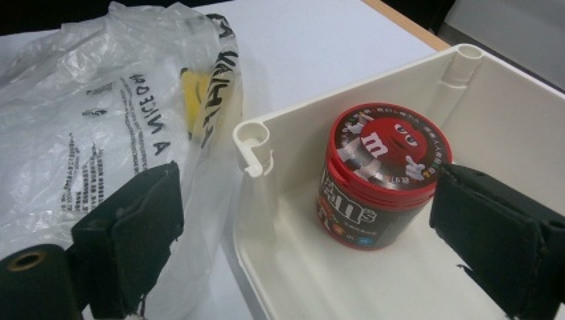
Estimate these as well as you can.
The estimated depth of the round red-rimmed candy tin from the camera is 6 inches.
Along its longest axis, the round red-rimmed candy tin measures 4 inches.
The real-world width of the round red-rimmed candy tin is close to 2 inches.
